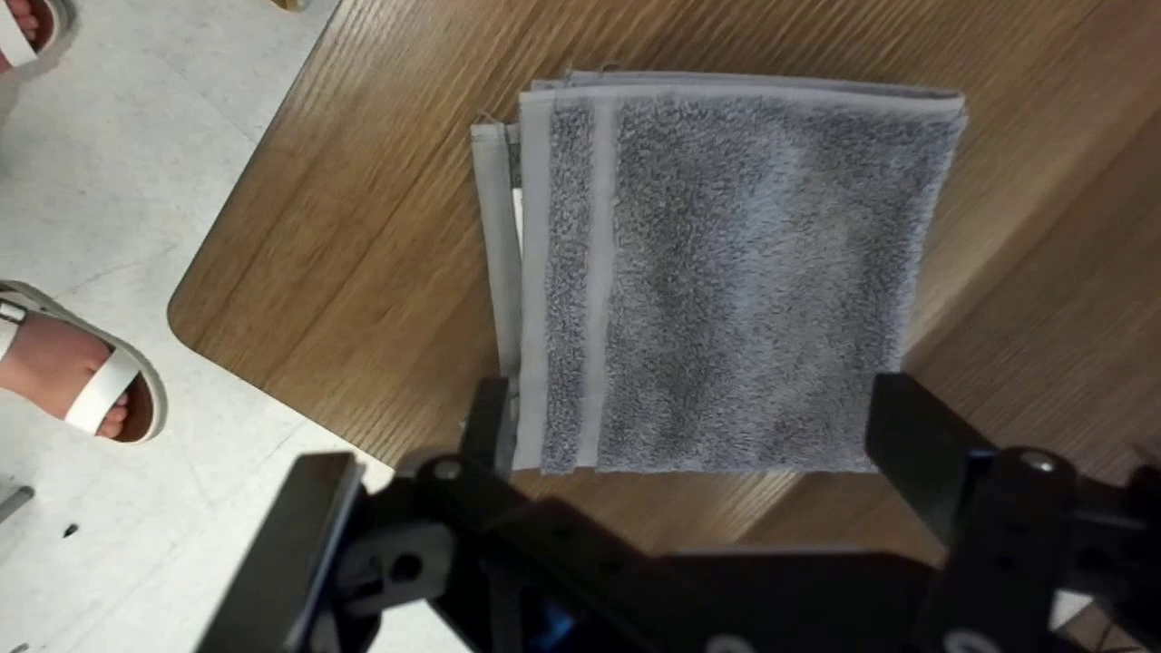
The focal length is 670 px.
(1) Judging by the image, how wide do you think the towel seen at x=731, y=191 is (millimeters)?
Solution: About 164 millimeters across.
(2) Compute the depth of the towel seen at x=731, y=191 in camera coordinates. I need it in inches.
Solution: Estimated at 10.4 inches.
